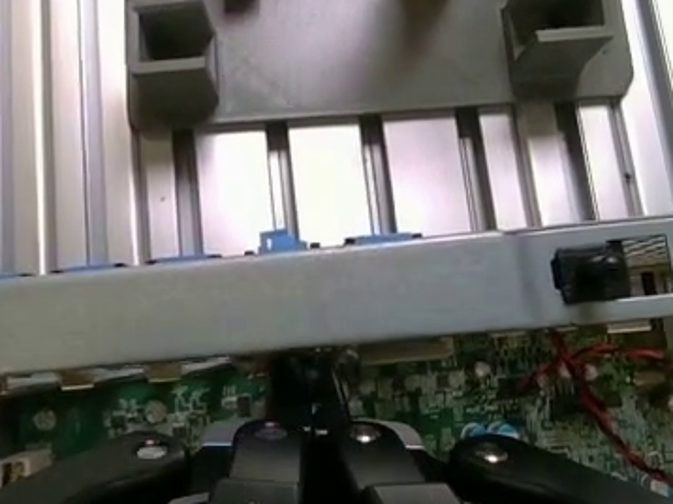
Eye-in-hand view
(1) what depth is the point at 262,130 at
(in meters)
Solution: 0.307 meters.
(2) how far is the point at 194,437 from the point at 262,130 in real life
(in meters)
Solution: 0.125 meters.
(3) Could you estimate how far the point at 390,303 is from the camera? (in meters)
Solution: 0.127 meters.
(4) From the camera, how far is the point at 572,236? (in meters)
Solution: 0.132 meters.
